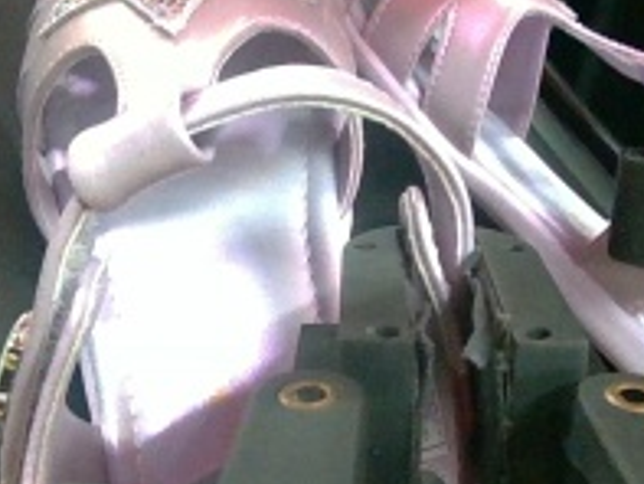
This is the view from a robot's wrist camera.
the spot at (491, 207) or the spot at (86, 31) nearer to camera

the spot at (86, 31)

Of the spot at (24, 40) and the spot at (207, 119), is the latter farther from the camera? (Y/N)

N

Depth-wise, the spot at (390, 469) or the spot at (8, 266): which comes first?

the spot at (390, 469)

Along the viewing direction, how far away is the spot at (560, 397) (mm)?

around 80 millimeters

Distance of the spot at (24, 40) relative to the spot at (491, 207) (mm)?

around 124 millimeters

